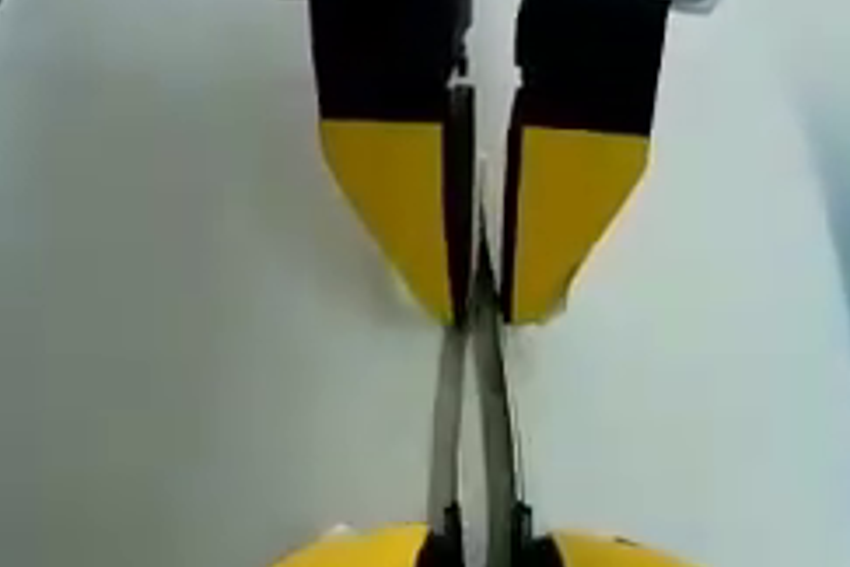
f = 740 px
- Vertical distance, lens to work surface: 13.6 cm
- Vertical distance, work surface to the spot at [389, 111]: 4.8 cm
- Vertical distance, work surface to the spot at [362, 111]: 4.8 cm
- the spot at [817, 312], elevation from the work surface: 0.0 cm
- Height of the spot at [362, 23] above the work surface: 6.0 cm
